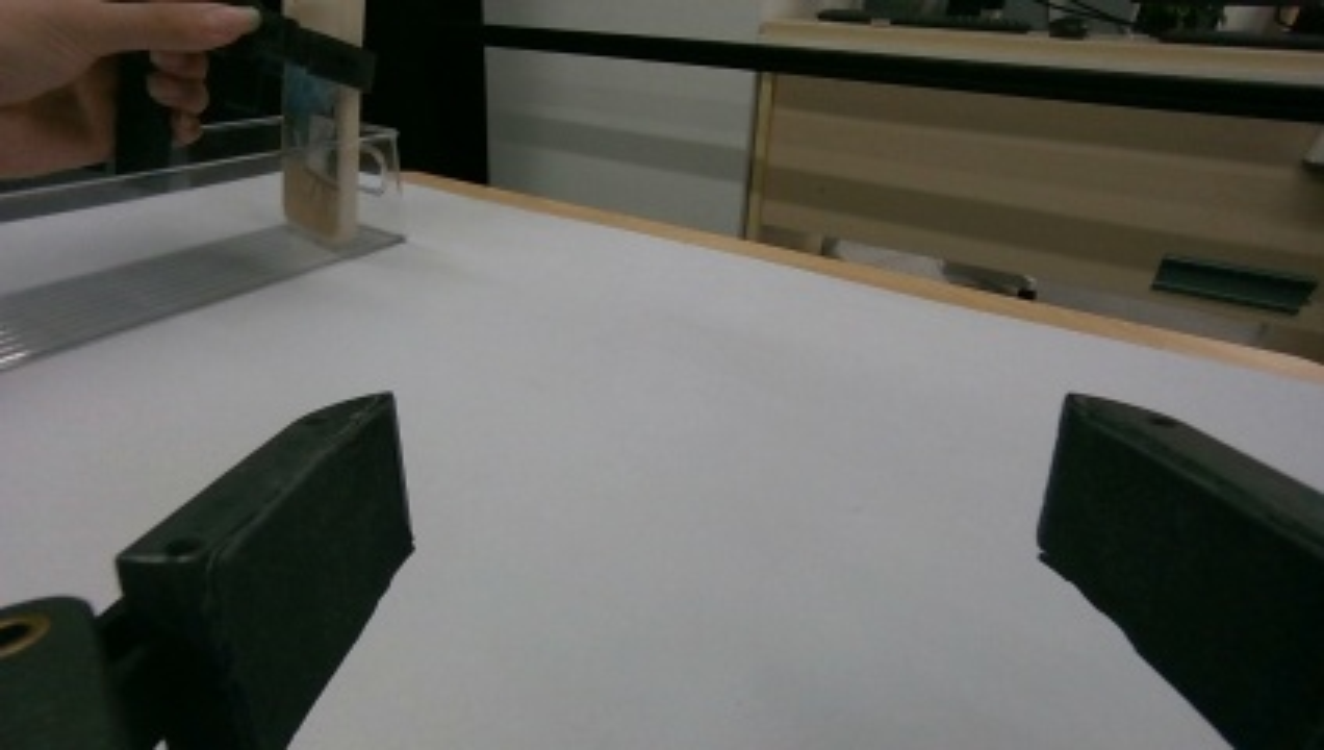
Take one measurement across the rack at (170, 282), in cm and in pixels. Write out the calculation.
Actual size ≈ 7.4 cm
Edges: (172, 165), (214, 302)
Size in pixels = √((214 − 172)² + (302 − 165)²) = 143 px
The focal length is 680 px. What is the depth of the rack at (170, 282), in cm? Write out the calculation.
Depth = focal length × actual size / size in pixels = 680 × 7.4 / 143 = 35.2 cm
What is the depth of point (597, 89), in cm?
161.5
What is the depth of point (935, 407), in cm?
30.6
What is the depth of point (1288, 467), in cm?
27.3
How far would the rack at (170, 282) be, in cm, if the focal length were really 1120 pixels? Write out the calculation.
Depth = focal length × actual size / size in pixels = 1120 × 7.4 / 143 = 58.0 cm
